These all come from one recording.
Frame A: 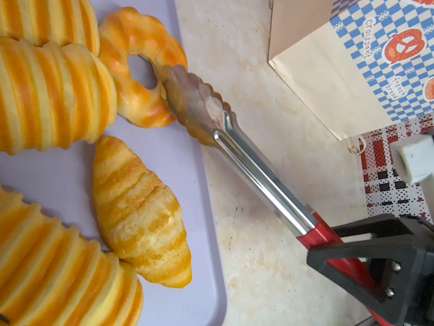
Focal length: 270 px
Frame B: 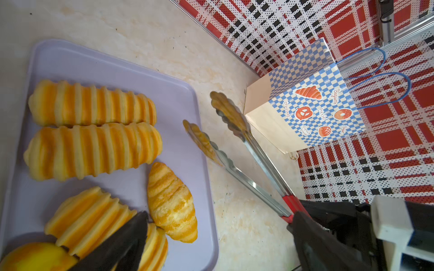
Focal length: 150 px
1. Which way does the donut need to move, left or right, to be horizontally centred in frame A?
Right.
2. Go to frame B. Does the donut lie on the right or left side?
Right.
